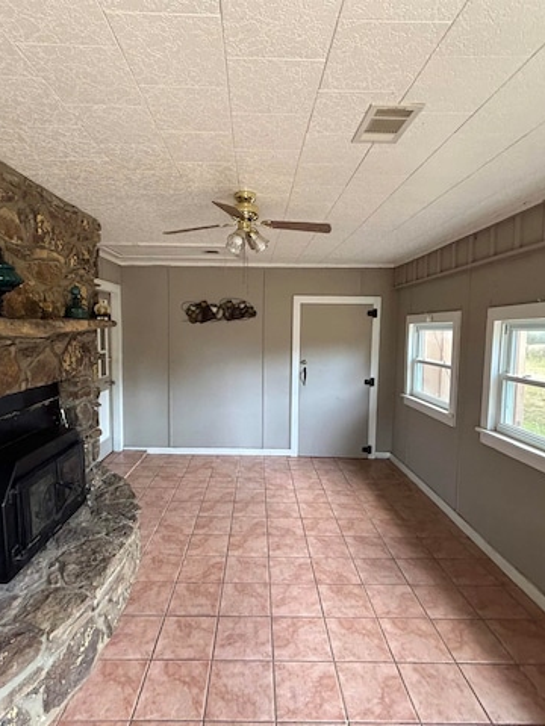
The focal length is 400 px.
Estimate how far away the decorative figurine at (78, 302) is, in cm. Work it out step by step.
Edges: (77, 285), (77, 319)
Real size ≈ 19.7 cm
Size in the image = 319 - 285 = 34 px
Distance from the camera = focal length * real size / size in the image = 400 * 19.7 / 34 = 231.8 cm
